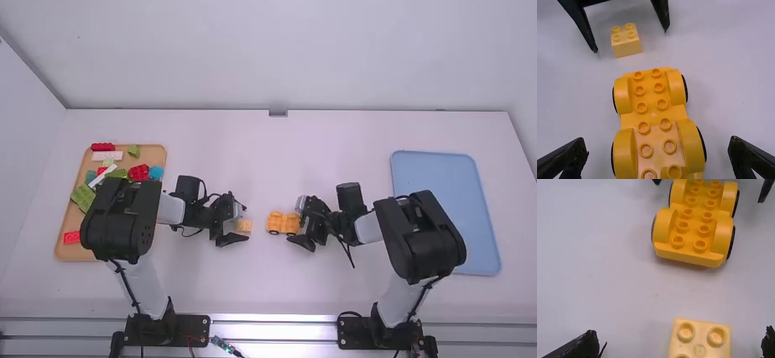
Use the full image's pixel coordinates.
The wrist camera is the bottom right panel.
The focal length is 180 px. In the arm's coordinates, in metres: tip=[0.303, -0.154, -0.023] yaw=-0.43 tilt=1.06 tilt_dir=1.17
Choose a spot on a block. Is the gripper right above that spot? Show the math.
Block: at (699, 349)
Spot straight below the gripper: (679, 341)
Error right in the picture ≈ 0.010 m
Error up in the picture ≈ -0.005 m
Picture right, in the arm's axes = (cos(yaw), sin(yaw)) = (cos(-0.43), sin(-0.43)) = (0.909, -0.417)
Picture up, in the arm's axes = (-sin(yaw), cos(yaw)) = (0.417, 0.909)
Move = error right * picture right + error up * picture up = 0.010 * (0.909, -0.417) + (-0.005) * (0.417, 0.909) = (0.007, -0.009) m
Target = tip + move = (0.303, -0.154) + (0.007, -0.009) = (0.310, -0.163) m
Distance to move = sqrt(0.007^2 + (-0.009)^2) = 0.011 m
Lined up (within 0.02 m)? 0.011 < 0.02, so yes
